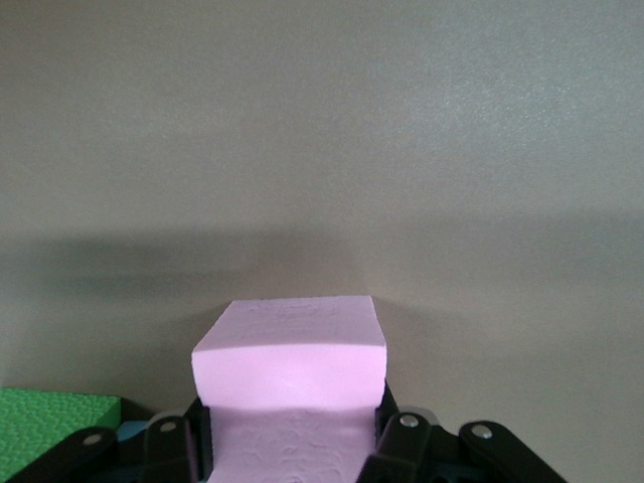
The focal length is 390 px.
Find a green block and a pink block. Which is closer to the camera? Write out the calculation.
Green block: pixel (50, 428), depth ≈ 16.6 cm
Pink block: pixel (292, 351), depth ≈ 11.8 cm
Compare the depths: 11.8 < 16.6
Closer to the camera: pink block
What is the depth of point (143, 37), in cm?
16.0
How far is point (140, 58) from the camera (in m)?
0.16
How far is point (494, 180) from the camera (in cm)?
16.6
